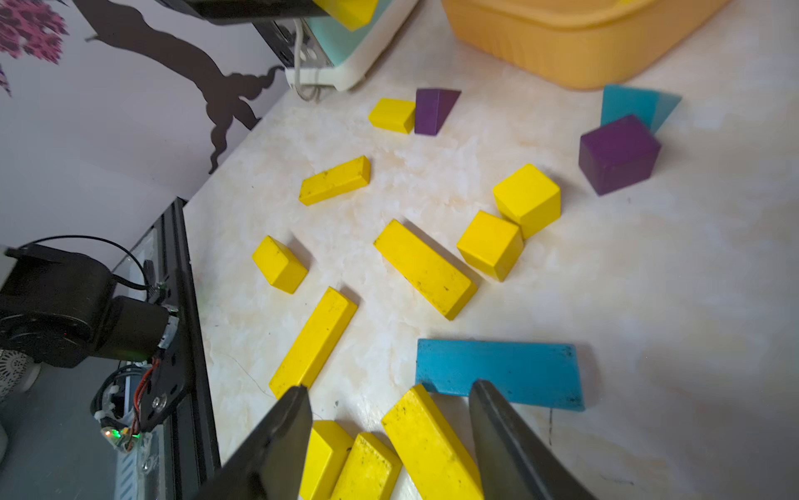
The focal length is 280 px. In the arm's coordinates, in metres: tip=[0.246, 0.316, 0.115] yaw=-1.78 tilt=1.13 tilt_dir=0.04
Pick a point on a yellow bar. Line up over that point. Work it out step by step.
Yellow bar: at (432, 446)
Where the gripper would land: (467, 421)
Gap right in the image ≈ -0.016 m
Gap up in the image ≈ -0.012 m
Image right, in the arm's axes = (cos(yaw), sin(yaw)) = (cos(-1.78), sin(-1.78)) = (-0.208, -0.978)
Image up, in the arm's axes = (-sin(yaw), cos(yaw)) = (0.978, -0.208)
Move = gap right * image right + gap up * image up = -0.016 * (-0.208, -0.978) + (-0.012) * (0.978, -0.208) = (-0.008, 0.018) m
Target = tip + move = (0.246, 0.316) + (-0.008, 0.018) = (0.238, 0.334) m
Distance to move = sqrt((-0.008)^2 + 0.018^2) = 0.01970 m
Already lined up (within 0.02 m)? 0.01970 < 0.02, so yes
